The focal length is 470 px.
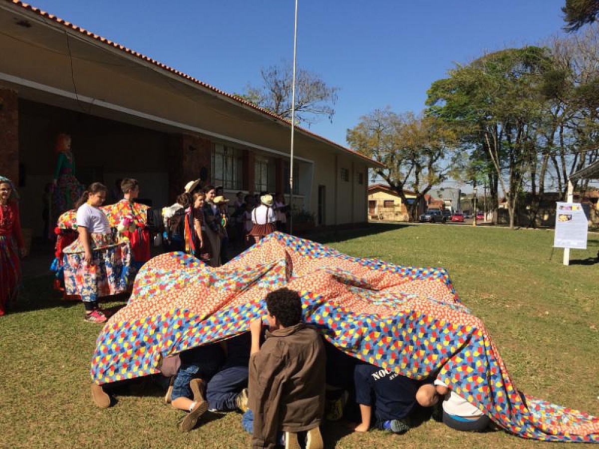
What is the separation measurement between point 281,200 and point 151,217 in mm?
7962

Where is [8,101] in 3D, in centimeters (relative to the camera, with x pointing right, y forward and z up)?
(-475, 764, 201)

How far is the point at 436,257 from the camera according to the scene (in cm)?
1119

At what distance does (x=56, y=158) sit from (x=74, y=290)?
31.5 ft

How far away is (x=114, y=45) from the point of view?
8008 mm

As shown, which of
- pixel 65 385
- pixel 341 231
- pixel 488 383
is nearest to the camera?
pixel 488 383

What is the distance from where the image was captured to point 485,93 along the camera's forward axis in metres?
30.9

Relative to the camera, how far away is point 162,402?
316 centimetres

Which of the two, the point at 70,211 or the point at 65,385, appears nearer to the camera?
the point at 65,385

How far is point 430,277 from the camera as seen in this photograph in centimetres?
378

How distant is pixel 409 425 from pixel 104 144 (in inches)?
513

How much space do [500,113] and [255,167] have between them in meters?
20.5

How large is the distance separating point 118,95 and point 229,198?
540cm

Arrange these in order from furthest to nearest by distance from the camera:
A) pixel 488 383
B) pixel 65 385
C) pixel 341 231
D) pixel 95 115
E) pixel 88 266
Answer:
1. pixel 341 231
2. pixel 95 115
3. pixel 88 266
4. pixel 65 385
5. pixel 488 383

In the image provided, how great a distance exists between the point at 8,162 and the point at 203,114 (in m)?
6.03

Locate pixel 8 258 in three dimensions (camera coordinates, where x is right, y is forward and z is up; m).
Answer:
(-3.15, 5.07, -0.37)

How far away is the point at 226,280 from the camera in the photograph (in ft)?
10.5

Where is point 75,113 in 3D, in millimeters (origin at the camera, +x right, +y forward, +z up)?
(-6250, 13086, 3087)

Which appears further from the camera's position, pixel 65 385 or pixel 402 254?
pixel 402 254

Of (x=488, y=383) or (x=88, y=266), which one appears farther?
(x=88, y=266)

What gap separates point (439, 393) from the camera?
284 centimetres

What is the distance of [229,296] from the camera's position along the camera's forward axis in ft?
10.0

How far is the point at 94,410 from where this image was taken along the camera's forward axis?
3.04 m
